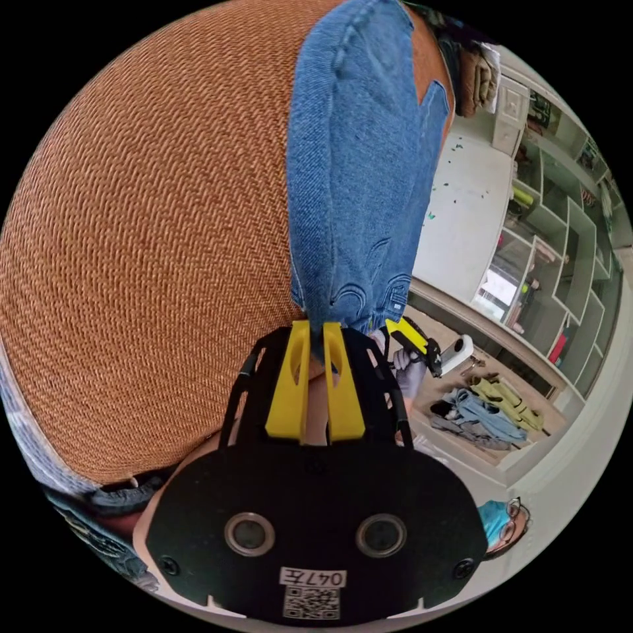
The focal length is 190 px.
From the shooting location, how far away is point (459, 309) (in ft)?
5.323

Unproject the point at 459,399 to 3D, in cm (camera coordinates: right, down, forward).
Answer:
(135.4, 73.1, 137.9)

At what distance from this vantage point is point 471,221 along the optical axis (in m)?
1.251

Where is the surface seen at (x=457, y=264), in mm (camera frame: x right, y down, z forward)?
(1331, -560, 1435)

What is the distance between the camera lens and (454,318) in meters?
1.676

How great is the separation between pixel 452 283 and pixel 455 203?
32.31 inches

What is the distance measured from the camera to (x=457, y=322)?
1.659 metres

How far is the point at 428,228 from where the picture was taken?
1.519 metres

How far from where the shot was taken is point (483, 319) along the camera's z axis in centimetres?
147.9

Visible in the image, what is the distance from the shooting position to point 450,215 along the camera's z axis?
4.453 feet

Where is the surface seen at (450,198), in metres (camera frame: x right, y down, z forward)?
(1.308, -1.229, 1.305)

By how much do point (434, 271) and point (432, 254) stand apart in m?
0.172

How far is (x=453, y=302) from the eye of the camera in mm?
1653

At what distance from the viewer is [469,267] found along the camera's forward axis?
137.3 centimetres
